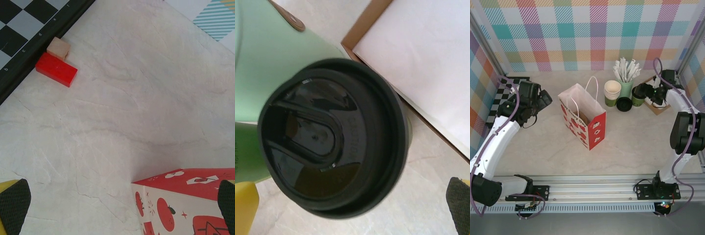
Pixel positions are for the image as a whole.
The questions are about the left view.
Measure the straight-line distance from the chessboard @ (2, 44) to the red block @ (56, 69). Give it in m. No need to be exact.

Measured point to point, the chessboard @ (2, 44) and the red block @ (56, 69) are 0.09 m apart.

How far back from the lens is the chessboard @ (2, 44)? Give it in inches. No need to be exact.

The distance between the lens and the chessboard @ (2, 44) is 11 in.

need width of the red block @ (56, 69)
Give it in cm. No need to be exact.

From the image, the width of the red block @ (56, 69) is estimated at 4 cm.

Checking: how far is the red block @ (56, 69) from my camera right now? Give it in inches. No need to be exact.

The red block @ (56, 69) is at a depth of 13 in.

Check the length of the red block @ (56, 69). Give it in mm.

The physical length of the red block @ (56, 69) comes to roughly 64 mm.

